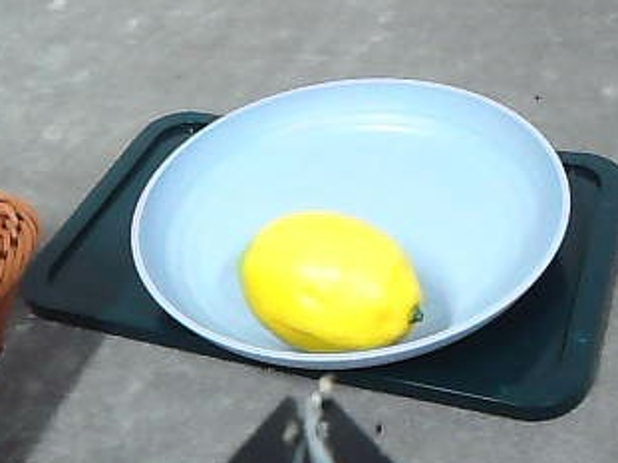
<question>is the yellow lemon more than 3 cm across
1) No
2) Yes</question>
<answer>2</answer>
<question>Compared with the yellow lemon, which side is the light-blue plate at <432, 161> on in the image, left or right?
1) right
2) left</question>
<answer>1</answer>
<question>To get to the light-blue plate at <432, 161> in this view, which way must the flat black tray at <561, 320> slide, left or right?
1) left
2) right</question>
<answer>1</answer>
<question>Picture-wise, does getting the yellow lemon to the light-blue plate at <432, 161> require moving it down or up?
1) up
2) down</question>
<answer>1</answer>
